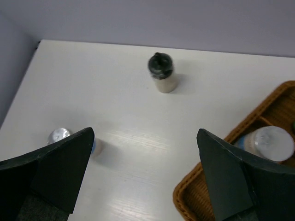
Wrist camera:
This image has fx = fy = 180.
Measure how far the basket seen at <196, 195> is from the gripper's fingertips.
34.9 cm
